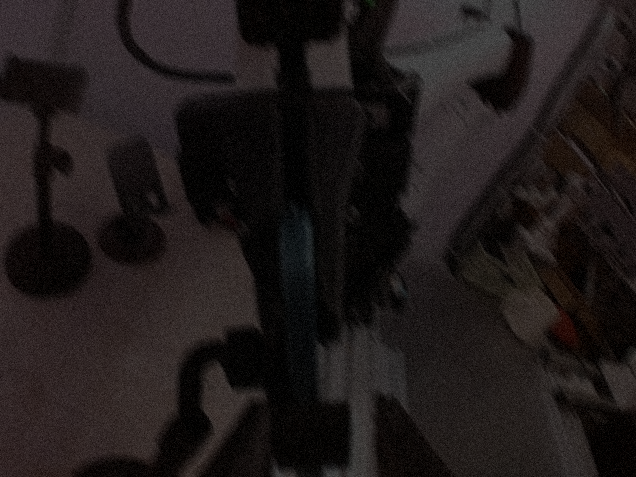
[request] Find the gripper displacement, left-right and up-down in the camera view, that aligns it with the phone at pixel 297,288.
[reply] left: 0.2 inches, up: 1.6 inches
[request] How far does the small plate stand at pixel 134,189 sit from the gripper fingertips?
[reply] about 14.4 inches
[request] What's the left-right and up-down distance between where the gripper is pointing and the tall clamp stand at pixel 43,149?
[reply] left: 10.0 inches, up: 2.1 inches
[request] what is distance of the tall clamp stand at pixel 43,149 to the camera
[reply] about 9.7 inches
